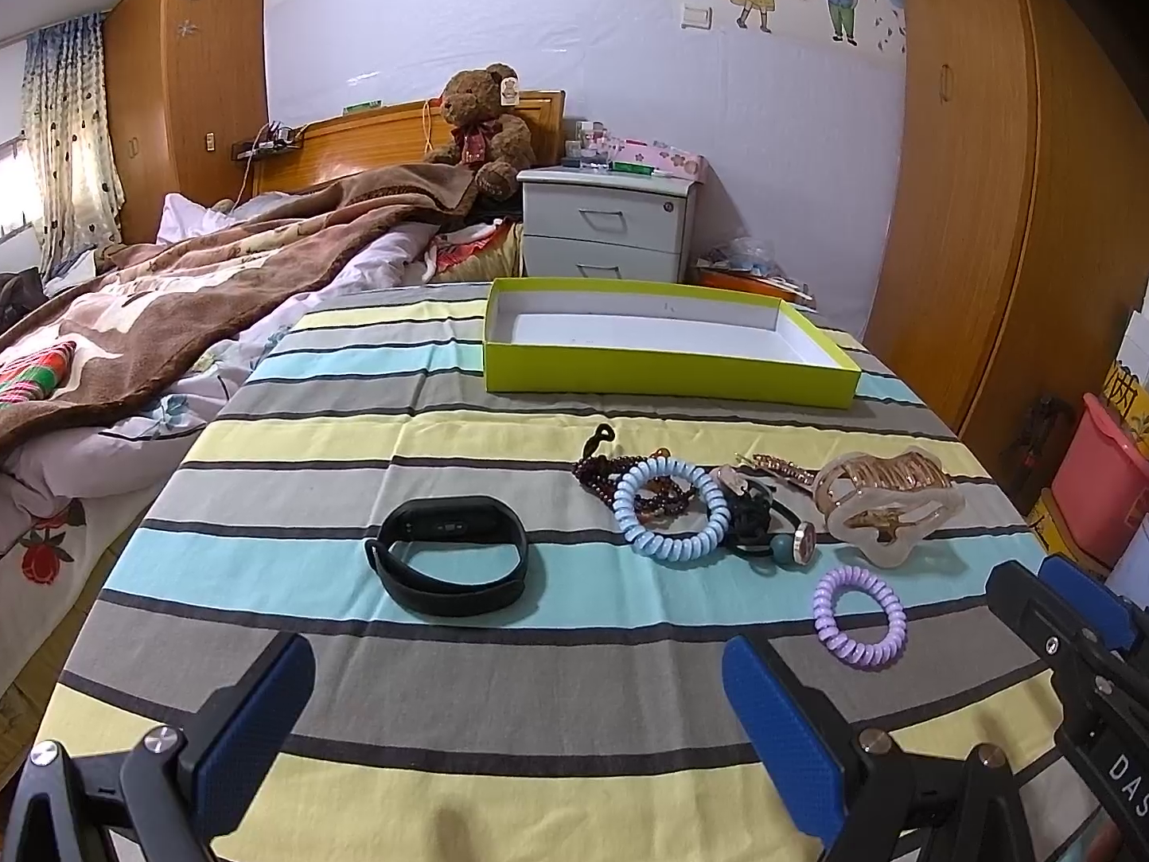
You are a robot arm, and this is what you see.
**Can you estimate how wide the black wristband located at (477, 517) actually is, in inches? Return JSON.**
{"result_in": 2.6}

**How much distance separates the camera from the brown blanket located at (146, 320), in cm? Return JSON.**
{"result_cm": 59.7}

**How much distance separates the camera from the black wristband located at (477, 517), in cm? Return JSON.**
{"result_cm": 21.0}

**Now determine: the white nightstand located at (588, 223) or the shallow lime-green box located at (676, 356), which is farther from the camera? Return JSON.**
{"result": "white nightstand"}

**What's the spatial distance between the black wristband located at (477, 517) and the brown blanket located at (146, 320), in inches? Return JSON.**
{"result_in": 30.2}

